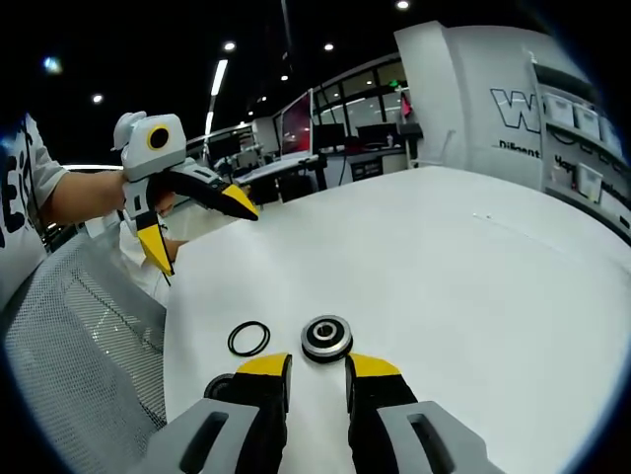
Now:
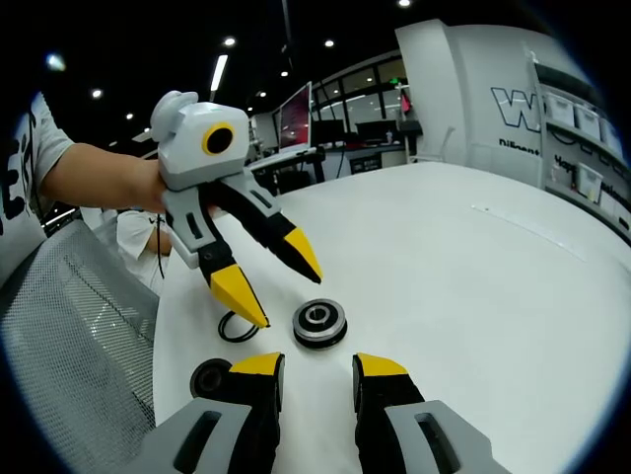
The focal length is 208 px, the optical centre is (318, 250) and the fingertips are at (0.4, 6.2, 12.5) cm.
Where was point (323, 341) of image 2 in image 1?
[331, 356]
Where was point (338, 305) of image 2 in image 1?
[344, 321]
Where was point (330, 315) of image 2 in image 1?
[337, 332]
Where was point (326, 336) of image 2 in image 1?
[333, 352]
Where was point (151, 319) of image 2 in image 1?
[155, 327]
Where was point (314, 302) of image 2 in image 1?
[321, 318]
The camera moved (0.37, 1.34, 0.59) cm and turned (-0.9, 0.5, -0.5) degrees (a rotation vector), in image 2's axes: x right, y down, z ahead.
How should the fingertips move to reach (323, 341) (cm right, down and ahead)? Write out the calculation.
Match in image 1: (331, 356)
Lens distortion: too large to triangulate
Depth by eye ≈ 14.1 cm
Right of the camera ≈ 0.4 cm
Down from the camera ≈ 6.6 cm
Offset = (right, down, depth) − fingertips = (0.4, 6.6, 14.1) − (0.4, 6.2, 12.5) = (0.0, 0.4, 1.6) cm
If I closed now, would that point be between the fingertips? no
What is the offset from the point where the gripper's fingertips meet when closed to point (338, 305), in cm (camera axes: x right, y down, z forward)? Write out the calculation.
Match in image 1: (344, 321)
Lens distortion: too large to triangulate
Depth by eye ≈ 16.3 cm
Right of the camera ≈ 1.7 cm
Down from the camera ≈ 4.4 cm
Offset = (right, down, depth) − fingertips = (1.7, 4.4, 16.3) − (0.4, 6.2, 12.5) = (1.3, -1.8, 3.8) cm
If I closed now, would that point be between the fingertips? no
